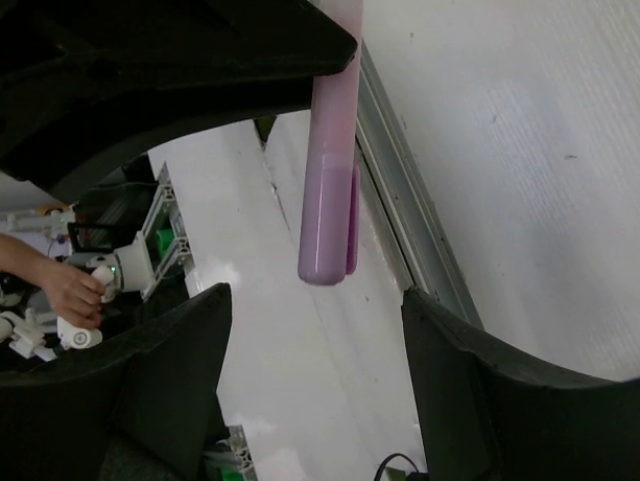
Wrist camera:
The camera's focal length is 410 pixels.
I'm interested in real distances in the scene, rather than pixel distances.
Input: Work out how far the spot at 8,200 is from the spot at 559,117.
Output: 299.7 cm
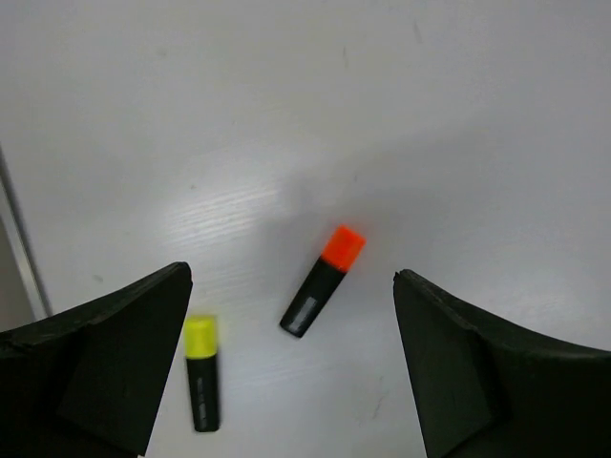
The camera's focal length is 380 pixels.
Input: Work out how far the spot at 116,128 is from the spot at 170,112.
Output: 4.8 cm
